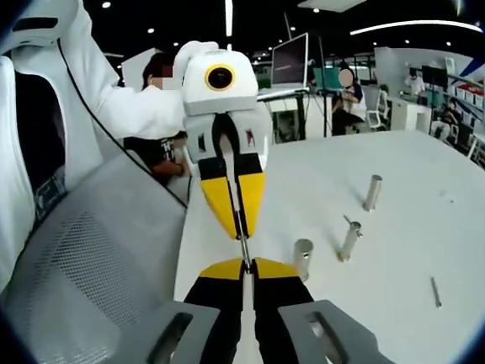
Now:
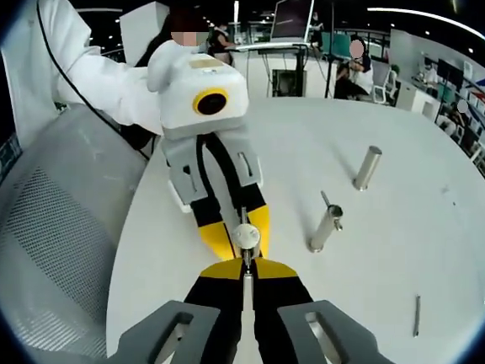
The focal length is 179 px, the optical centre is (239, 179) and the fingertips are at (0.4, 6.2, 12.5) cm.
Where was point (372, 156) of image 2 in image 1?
[375, 182]
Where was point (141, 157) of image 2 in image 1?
[182, 207]
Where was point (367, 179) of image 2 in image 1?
[374, 201]
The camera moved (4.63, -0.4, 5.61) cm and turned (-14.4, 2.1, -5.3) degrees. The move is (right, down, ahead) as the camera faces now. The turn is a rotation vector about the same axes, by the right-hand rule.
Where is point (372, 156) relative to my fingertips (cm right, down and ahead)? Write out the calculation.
In image 1: (375, 182)
Lens distortion: too large to triangulate
Depth ≈ 17.4 cm
Right of the camera ≈ 16.4 cm
Down from the camera ≈ -2.9 cm
From the fingertips = (right, down, depth) − fingertips = (16.4, -2.9, 17.4) − (0.4, 6.2, 12.5) = (16.0, -9.1, 4.9) cm
Between the fingers? no
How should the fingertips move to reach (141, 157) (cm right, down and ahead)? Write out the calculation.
In image 1: (182, 207)
Lens distortion: too large to triangulate
Depth ≈ 29.1 cm
Right of the camera ≈ -17.9 cm
Down from the camera ≈ -4.1 cm
From the fingertips = (right, down, depth) − fingertips = (-17.9, -4.1, 29.1) − (0.4, 6.2, 12.5) = (-18.3, -10.3, 16.6) cm
Between the fingers? no
